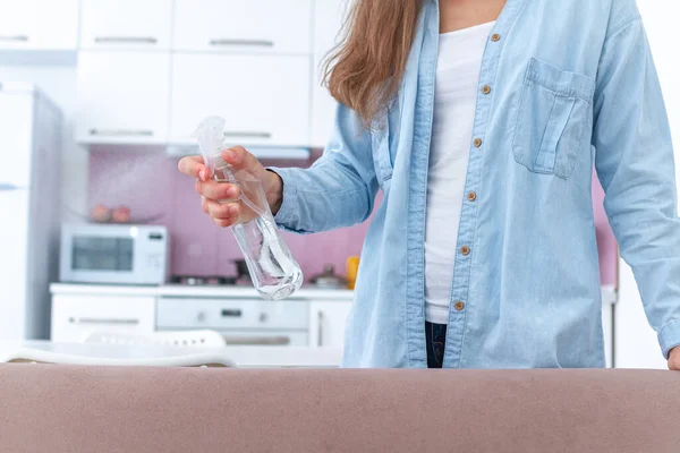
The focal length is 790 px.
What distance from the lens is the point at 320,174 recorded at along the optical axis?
1101 mm

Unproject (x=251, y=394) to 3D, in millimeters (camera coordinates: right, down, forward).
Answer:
(-74, 140, 659)

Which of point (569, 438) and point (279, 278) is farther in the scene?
point (279, 278)

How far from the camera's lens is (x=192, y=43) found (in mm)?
3652

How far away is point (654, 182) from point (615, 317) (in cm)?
217

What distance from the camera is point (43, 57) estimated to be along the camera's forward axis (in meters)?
3.85

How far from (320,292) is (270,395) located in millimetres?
2687

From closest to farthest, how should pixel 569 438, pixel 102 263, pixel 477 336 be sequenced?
1. pixel 569 438
2. pixel 477 336
3. pixel 102 263

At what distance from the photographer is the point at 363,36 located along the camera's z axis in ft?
3.65

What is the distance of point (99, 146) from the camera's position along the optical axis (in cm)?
387

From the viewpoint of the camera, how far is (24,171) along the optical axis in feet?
11.0

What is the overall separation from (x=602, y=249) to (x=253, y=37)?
1815 millimetres

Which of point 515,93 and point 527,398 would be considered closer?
point 527,398

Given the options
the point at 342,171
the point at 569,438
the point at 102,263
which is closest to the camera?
the point at 569,438

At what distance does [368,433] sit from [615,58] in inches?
22.5

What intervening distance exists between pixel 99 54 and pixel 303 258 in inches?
54.7

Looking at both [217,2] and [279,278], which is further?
[217,2]

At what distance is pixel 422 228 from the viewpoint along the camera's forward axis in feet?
3.30

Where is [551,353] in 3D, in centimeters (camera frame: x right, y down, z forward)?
(24, 15, 91)

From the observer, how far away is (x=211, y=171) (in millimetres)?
861

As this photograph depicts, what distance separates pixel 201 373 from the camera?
2.22 ft

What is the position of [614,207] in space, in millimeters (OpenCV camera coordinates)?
(327, -22, 941)

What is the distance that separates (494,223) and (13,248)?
2.84 metres
